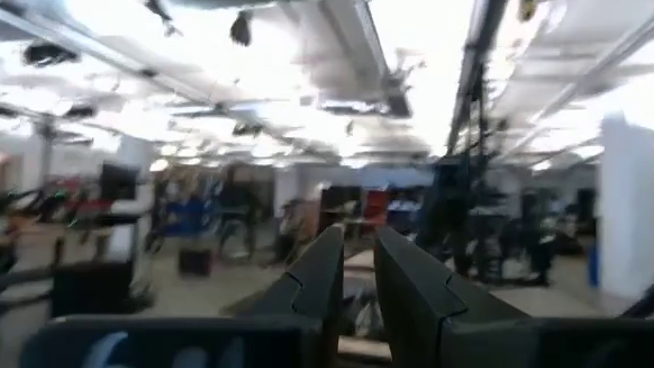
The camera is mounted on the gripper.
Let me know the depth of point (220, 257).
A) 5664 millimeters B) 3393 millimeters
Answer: A)
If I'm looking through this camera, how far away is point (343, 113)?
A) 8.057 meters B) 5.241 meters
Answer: B)
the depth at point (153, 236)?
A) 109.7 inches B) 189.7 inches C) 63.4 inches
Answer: B)
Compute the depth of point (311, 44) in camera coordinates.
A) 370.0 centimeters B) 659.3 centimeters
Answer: A)
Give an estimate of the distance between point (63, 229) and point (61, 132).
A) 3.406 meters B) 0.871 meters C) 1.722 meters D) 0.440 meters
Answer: C)
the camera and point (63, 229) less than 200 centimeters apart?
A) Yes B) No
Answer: B)
